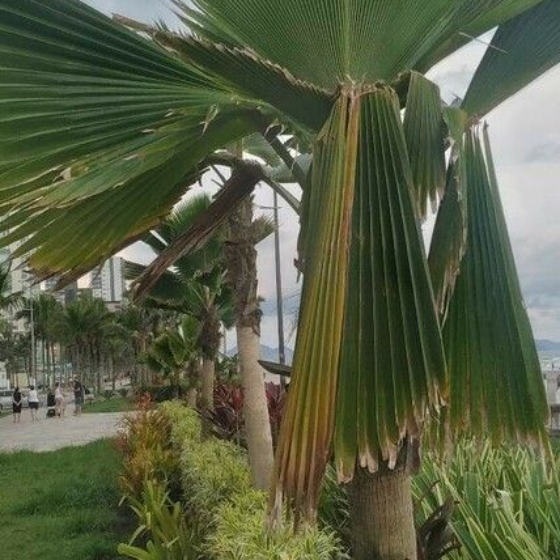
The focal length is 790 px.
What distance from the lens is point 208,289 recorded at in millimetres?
12529

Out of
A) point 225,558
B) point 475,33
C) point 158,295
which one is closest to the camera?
point 475,33

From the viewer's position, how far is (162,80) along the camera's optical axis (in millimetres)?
1980

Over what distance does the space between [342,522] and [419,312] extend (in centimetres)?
376

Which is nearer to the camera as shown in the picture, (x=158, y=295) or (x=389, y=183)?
(x=389, y=183)

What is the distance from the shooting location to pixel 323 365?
1.56 meters

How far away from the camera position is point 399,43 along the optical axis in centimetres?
188

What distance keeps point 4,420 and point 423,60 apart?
3561 cm

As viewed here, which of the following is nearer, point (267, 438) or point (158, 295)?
point (267, 438)

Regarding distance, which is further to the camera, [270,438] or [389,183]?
[270,438]

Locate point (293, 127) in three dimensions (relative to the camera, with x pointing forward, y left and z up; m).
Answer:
(2.23, -0.04, 0.43)

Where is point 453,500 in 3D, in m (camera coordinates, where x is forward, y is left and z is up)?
(3.74, -0.83, -1.06)

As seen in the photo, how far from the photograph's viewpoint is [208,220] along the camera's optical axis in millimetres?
2694

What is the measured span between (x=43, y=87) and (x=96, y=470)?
13.0 meters

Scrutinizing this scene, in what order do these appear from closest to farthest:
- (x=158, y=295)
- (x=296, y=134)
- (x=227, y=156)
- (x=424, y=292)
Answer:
(x=424, y=292), (x=296, y=134), (x=227, y=156), (x=158, y=295)

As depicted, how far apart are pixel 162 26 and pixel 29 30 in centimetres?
42

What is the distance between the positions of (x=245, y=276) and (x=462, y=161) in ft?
17.3

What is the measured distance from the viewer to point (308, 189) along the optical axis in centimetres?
200

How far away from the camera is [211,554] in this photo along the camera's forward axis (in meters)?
4.80

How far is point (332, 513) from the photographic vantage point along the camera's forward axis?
205 inches

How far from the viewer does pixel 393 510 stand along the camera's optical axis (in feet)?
7.02

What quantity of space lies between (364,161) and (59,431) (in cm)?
2603

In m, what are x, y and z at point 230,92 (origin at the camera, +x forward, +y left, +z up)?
(2.06, 0.13, 0.49)
